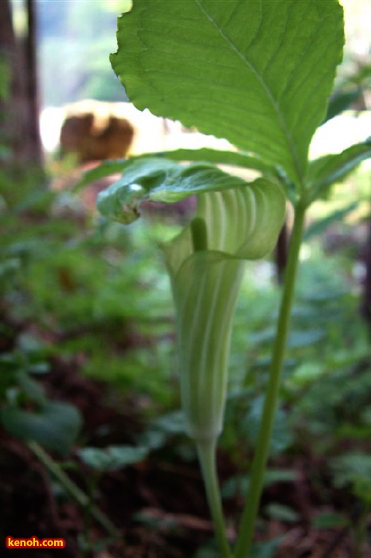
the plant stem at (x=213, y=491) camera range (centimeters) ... 37.2
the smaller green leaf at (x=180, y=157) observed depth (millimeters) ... 362
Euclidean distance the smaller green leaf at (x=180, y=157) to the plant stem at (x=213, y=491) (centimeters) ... 15.9
